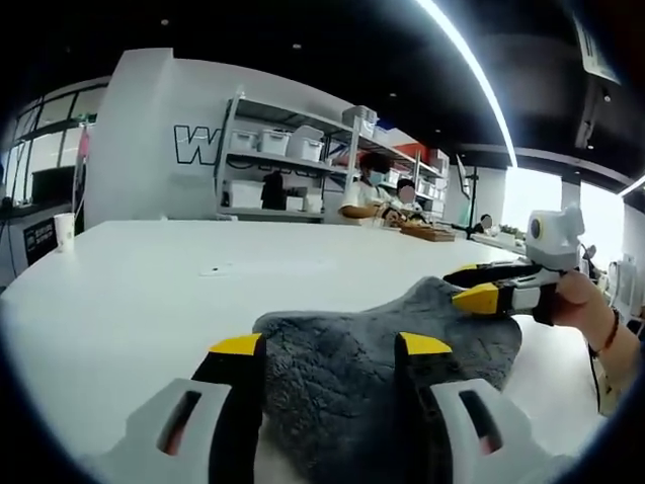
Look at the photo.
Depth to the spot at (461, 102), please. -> 2349 millimetres, roughly.
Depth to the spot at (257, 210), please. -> 2110 millimetres, roughly.
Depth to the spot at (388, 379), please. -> 104 millimetres, roughly.
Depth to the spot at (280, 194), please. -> 2401 millimetres, roughly.
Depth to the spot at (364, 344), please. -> 132 millimetres, roughly.
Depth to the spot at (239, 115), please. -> 2088 millimetres, roughly.
